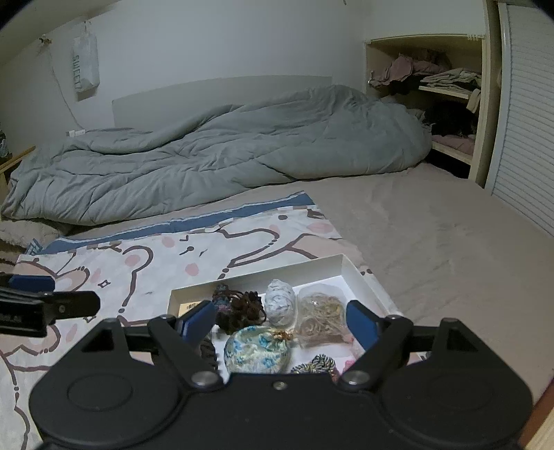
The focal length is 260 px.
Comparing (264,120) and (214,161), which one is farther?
(264,120)

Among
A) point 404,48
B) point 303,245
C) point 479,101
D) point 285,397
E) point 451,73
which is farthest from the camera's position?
point 404,48

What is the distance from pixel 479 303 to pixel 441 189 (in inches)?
20.97

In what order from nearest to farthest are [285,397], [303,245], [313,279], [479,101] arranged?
[285,397]
[313,279]
[303,245]
[479,101]

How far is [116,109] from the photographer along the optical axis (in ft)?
3.17

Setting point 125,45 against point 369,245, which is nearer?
point 369,245

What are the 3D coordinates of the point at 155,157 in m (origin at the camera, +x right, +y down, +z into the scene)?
(-0.502, -0.328, 0.892)

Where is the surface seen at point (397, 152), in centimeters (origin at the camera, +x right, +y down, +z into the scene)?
(46.0, -35.2, 91.6)

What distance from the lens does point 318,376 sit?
5.7 cm

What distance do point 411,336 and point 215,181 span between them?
0.80m

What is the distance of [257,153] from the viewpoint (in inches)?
33.11

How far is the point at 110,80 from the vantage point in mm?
881

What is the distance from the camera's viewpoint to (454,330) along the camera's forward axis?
0.07 metres

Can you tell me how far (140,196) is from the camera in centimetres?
73.5

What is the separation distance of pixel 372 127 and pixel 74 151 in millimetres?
1262

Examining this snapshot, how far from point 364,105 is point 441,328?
4.060ft

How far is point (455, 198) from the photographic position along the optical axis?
28.33 inches

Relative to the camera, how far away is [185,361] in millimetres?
61

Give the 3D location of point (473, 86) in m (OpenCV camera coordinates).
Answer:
(0.756, -0.612, 0.670)

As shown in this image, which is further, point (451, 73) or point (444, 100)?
point (444, 100)

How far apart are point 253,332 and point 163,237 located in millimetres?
391

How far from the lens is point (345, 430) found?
0.04 meters

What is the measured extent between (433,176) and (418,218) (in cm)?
37.2
